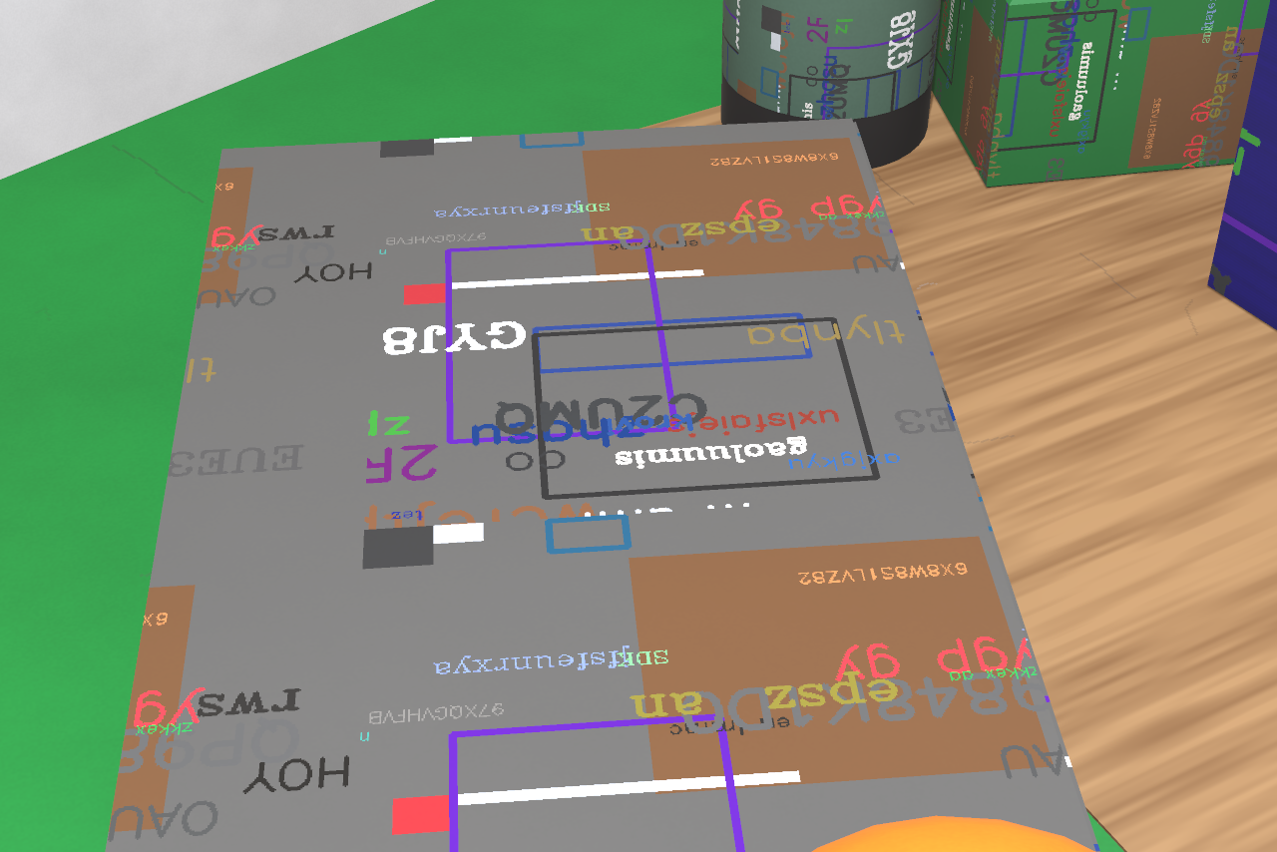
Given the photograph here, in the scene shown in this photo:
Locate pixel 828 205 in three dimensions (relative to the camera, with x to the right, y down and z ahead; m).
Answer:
(0.041, -0.048, 0.416)

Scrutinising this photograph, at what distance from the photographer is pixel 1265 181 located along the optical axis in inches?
15.82

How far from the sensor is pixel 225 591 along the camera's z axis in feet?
1.064

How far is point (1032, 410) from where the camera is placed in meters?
0.395

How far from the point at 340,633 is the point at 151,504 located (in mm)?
77

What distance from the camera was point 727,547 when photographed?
33.2cm

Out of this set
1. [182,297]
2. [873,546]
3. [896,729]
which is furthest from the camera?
[182,297]

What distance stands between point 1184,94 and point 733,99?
108 millimetres

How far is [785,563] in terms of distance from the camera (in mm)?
329

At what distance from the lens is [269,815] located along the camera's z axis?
287mm

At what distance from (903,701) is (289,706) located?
0.098m

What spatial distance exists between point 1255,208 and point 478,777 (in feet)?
0.716

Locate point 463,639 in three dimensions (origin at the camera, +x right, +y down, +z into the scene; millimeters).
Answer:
(-29, 35, 315)

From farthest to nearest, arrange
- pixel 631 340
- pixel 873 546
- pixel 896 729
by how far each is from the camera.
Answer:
pixel 631 340, pixel 873 546, pixel 896 729

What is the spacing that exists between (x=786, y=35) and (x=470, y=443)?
0.148 m

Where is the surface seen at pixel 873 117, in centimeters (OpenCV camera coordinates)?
(5.6, -7.4, 45.9)

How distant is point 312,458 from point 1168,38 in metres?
0.225

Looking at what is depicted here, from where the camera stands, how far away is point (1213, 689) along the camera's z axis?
1.096 feet

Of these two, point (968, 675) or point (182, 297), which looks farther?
point (182, 297)

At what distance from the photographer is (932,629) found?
0.316 metres

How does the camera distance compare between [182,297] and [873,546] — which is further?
[182,297]

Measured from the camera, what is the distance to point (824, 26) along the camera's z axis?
442mm
